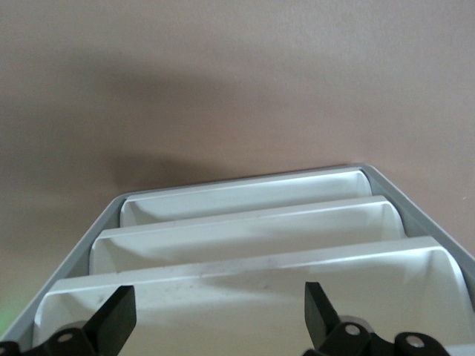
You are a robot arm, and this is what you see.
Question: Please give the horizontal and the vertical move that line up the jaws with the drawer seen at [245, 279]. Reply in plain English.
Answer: Move 0.014 m to the right and 0.001 m up.

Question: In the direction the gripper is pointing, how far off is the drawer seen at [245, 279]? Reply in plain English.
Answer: 0.012 m forward.

